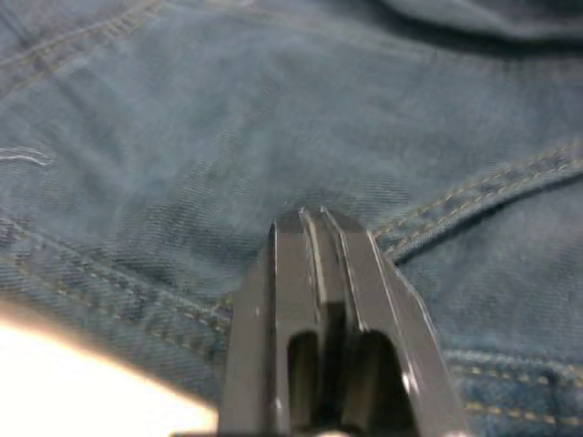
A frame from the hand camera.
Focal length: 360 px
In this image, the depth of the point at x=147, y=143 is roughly 121 millimetres.
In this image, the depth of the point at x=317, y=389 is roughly 61 millimetres.
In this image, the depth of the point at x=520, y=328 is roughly 80 millimetres.
